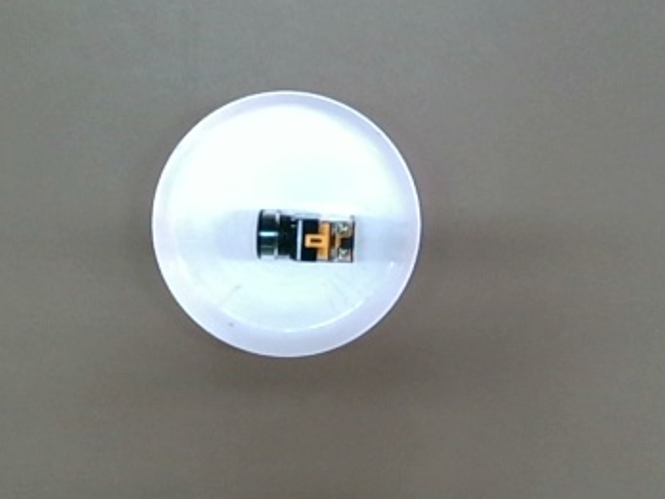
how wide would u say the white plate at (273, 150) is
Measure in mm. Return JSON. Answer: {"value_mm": 184}
